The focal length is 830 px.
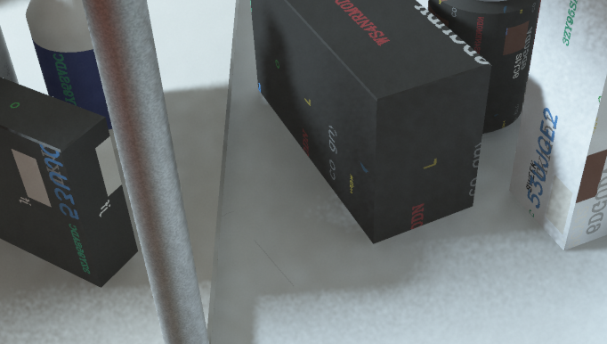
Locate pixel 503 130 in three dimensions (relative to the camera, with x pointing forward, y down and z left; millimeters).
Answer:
(515, -26, -125)

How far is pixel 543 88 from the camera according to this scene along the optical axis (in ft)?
1.35

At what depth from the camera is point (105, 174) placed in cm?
38.4

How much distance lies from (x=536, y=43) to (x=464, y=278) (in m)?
0.12

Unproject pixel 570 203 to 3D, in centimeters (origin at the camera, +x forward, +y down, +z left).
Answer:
(41.7, 1.6, -13.5)

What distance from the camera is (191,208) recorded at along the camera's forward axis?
17.78 inches

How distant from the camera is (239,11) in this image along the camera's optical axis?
63.5 centimetres

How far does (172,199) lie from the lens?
270 millimetres

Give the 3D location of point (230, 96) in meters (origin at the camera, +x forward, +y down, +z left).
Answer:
(0.551, -0.050, 0.048)

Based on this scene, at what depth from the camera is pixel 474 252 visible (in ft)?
1.44

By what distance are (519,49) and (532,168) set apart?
0.07m

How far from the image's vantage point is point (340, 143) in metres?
0.44

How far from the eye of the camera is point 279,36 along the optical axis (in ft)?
1.58

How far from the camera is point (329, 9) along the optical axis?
44.5 centimetres
